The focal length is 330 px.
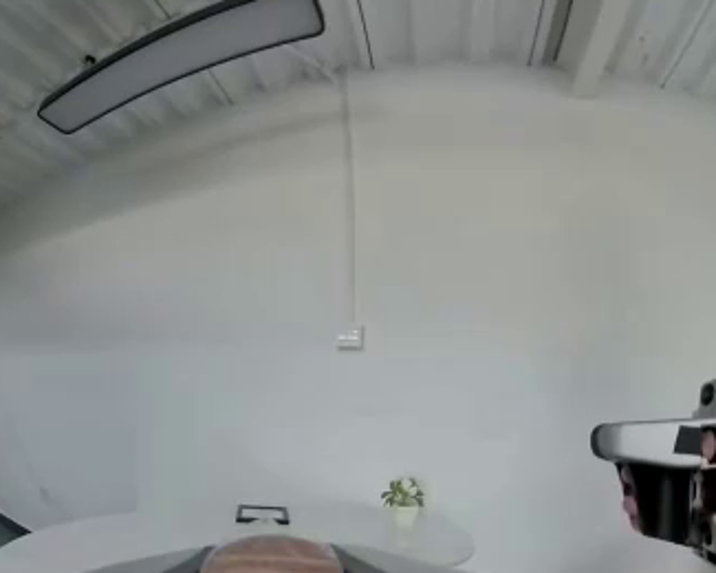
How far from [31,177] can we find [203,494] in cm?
261.5

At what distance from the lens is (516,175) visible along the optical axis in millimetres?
1365

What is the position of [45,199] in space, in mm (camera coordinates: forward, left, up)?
(1872, 2217, 834)

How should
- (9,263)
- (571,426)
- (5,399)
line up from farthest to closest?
(9,263) → (5,399) → (571,426)

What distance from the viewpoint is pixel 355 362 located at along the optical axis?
1193 millimetres

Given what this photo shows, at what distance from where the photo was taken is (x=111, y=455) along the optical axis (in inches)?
46.41

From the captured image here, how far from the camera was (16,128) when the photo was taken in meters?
1.388

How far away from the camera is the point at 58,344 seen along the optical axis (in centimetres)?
143.6

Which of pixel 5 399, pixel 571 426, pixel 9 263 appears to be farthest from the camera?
pixel 9 263

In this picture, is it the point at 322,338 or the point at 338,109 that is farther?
the point at 338,109

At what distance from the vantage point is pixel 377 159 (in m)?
1.462

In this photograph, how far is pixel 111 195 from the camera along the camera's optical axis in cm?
170.2

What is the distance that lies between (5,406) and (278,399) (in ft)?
6.964

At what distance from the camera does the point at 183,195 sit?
5.182 ft

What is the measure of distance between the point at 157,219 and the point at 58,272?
2.781 feet

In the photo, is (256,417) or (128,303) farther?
(128,303)

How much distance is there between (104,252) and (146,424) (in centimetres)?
103.2

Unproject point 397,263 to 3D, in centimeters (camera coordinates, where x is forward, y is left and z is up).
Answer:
(130.0, -14.8, 8.7)

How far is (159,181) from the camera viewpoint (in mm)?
1645

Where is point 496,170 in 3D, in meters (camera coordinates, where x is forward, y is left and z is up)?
(1.379, -0.555, 0.472)

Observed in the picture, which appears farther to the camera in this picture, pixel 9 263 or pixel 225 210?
pixel 9 263

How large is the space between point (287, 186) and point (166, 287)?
0.726 m

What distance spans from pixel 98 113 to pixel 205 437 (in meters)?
1.491
